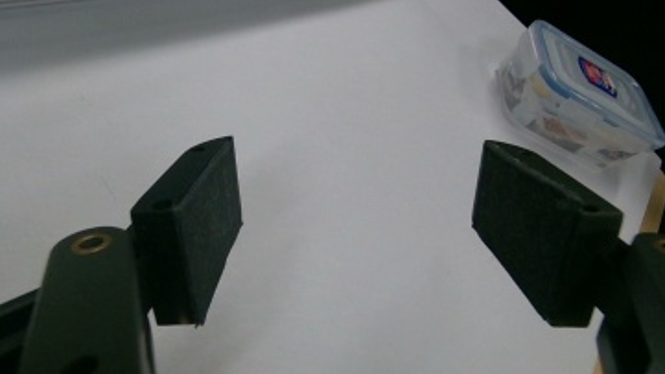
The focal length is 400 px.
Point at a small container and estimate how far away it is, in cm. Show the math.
Position in the image: (586, 98)
Opposite edges: (507, 57), (655, 151)
Apparent size = √((655 - 507)² + (151 - 57)²) = 175 px
Real size ≈ 13.3 cm
Distance = focal length × real size / apparent size = 400 × 13.3 / 175 = 30.4 cm
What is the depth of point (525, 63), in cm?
31.0
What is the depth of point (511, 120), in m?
0.33
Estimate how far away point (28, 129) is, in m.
0.16
